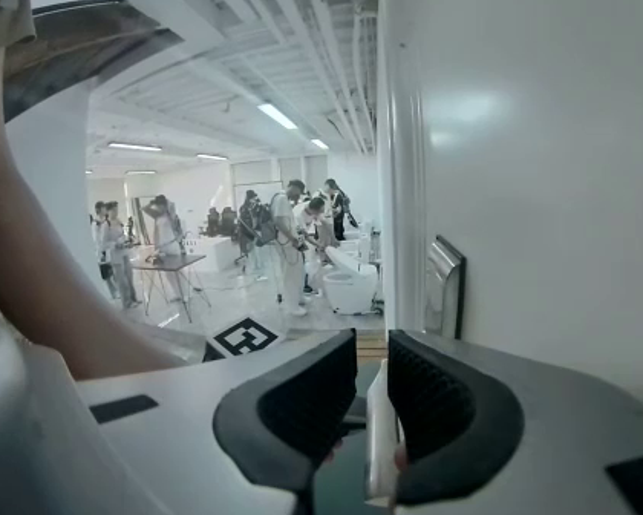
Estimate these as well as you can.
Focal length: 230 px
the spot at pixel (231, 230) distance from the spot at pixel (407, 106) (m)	4.3
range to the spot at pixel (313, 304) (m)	3.2
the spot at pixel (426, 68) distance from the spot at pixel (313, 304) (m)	3.1
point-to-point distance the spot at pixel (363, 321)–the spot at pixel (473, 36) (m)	2.7
